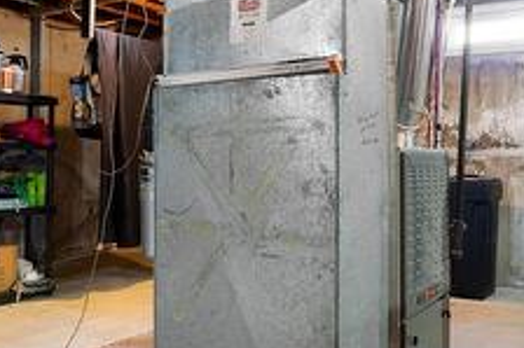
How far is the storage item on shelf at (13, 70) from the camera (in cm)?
486.1
